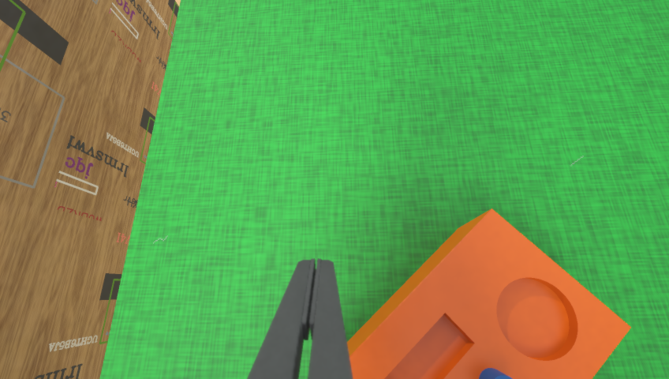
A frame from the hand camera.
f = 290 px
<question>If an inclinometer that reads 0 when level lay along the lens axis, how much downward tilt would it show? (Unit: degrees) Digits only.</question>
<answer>71</answer>
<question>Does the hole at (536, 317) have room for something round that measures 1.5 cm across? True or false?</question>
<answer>True.</answer>
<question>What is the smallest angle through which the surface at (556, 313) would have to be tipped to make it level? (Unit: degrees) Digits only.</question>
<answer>0</answer>
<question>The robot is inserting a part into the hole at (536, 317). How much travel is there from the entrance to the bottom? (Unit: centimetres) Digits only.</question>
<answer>0.5</answer>
